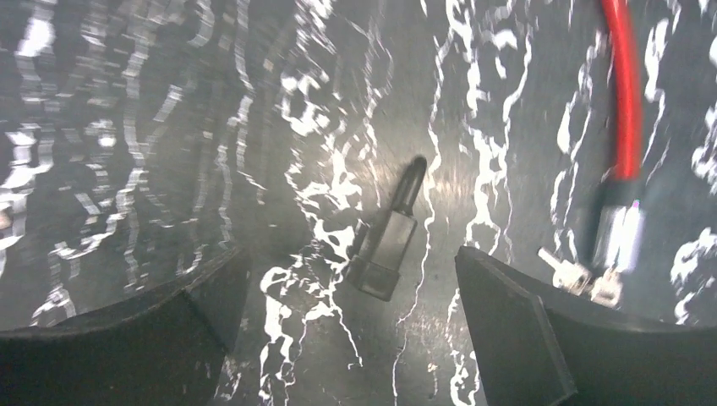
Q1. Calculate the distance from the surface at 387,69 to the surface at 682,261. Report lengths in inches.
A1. Around 9.8 in.

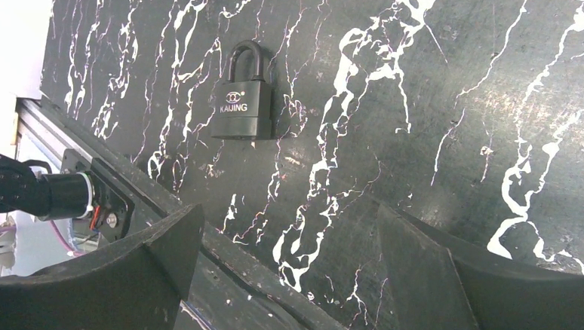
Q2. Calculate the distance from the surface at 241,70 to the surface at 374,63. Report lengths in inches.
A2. Around 5.2 in.

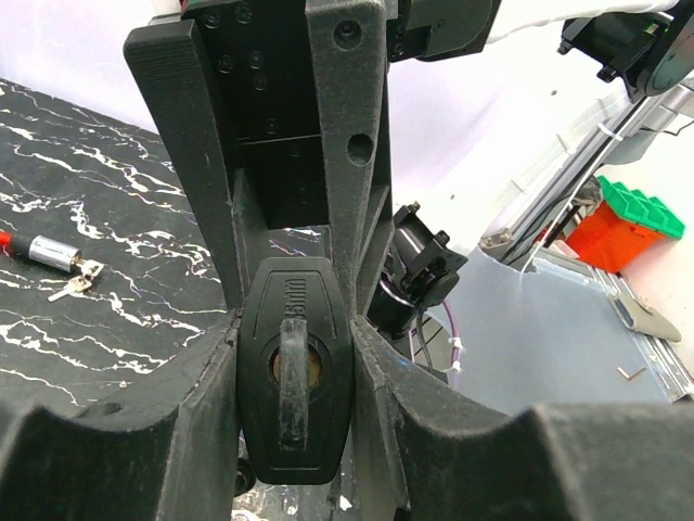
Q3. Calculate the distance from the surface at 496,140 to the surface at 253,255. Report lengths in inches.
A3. Around 15.5 in.

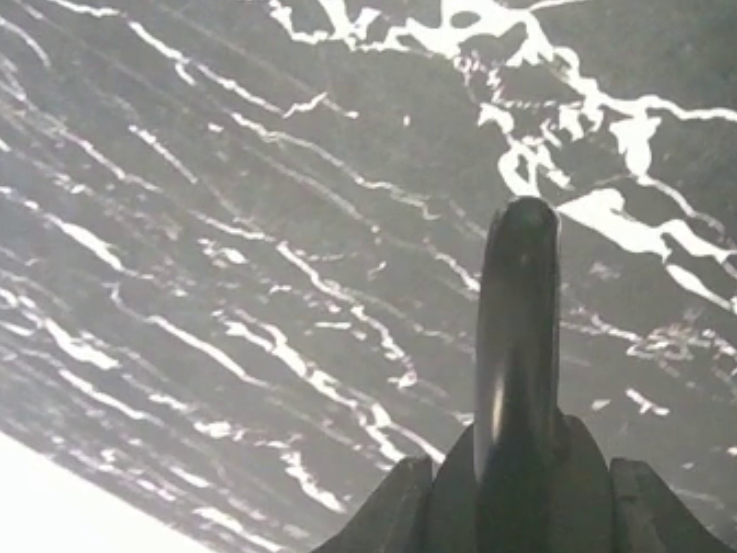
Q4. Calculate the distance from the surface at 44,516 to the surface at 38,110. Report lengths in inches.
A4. Around 20.4 in.

